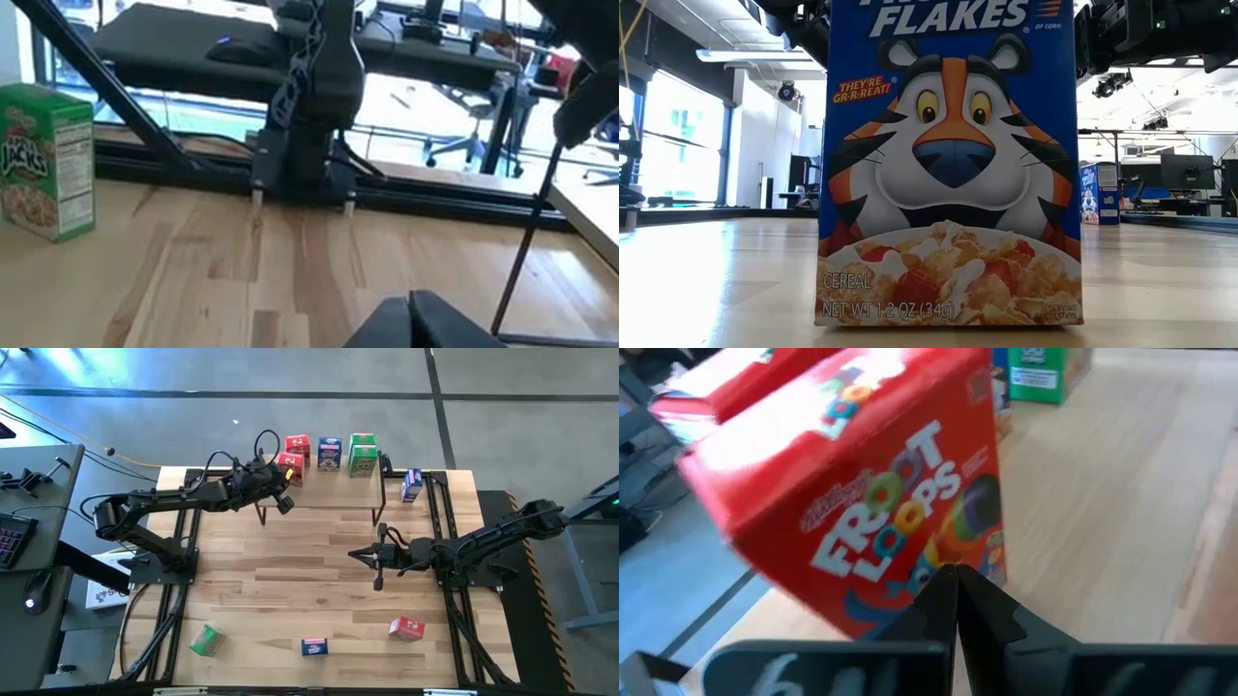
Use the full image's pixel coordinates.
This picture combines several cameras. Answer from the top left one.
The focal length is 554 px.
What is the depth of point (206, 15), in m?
1.27
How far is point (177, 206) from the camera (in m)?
0.59
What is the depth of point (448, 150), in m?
3.50
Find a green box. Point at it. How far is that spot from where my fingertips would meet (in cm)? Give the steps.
Where the fingertips would meet: at (412, 309), depth ≈ 10.9 cm
Green box: at (44, 162), depth ≈ 45.5 cm
Ahead = object depth − fingertip depth = 45.5 − 10.9 = 34.6 cm
Right of the fingertips ≈ -27.1 cm
Down from the fingertips ≈ -6.2 cm
Straight-line distance = √(ahead² + right² + down²) = √(34.6² + (-27.1)² + (-6.2)²) = 44.4 cm
